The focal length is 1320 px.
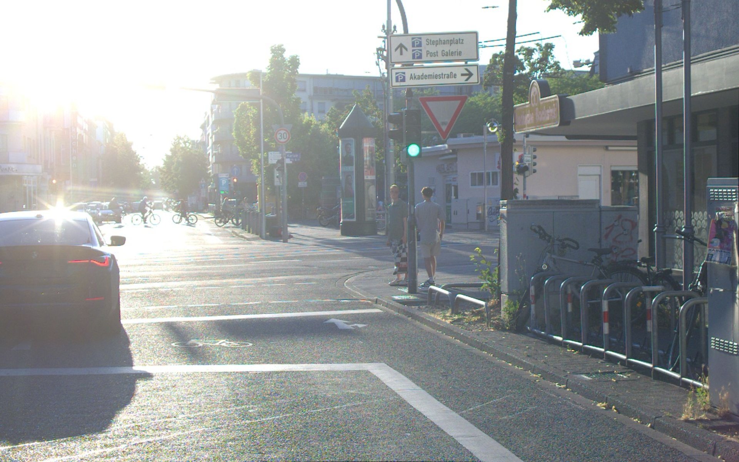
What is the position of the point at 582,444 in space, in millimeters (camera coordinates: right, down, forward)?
(1402, 1410, 8604)

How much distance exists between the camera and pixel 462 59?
2198 centimetres

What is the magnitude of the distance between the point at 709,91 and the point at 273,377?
8294 mm

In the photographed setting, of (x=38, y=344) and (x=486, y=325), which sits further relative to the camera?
(x=486, y=325)

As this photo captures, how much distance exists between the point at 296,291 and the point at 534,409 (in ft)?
44.3

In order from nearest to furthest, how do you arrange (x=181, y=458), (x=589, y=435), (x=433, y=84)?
(x=181, y=458)
(x=589, y=435)
(x=433, y=84)

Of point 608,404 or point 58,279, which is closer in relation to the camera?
point 608,404

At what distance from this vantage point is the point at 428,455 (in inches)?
321

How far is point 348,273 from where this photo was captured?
92.8 feet

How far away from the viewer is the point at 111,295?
565 inches

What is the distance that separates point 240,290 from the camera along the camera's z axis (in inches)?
925

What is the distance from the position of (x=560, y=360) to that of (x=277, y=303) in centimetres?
882

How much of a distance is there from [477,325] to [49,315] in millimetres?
5226

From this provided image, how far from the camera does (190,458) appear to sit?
7.94 meters

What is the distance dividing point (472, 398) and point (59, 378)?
12.5 feet

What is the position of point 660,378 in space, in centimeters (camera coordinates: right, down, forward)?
(247, 127, 1111)

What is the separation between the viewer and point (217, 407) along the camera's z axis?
1009 centimetres

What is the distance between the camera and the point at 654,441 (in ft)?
28.6

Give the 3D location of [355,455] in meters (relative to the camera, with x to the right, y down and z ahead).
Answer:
(-0.07, 1.40, 8.13)

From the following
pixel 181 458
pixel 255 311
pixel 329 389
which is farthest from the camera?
pixel 255 311

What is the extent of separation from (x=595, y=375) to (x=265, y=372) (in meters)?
2.99

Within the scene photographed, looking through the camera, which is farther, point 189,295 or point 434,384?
point 189,295

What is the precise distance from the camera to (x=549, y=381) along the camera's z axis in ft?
38.4
